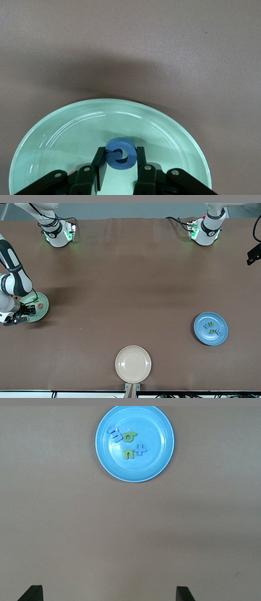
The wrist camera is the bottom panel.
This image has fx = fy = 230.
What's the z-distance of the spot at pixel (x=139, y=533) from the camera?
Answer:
0.639m
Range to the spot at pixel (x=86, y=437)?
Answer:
0.601m
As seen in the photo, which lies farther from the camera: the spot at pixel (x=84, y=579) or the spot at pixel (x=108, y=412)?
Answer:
the spot at pixel (x=84, y=579)
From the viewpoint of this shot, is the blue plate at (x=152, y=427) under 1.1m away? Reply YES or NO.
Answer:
YES
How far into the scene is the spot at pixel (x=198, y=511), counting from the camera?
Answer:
0.631m
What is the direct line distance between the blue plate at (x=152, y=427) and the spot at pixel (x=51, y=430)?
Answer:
0.263m
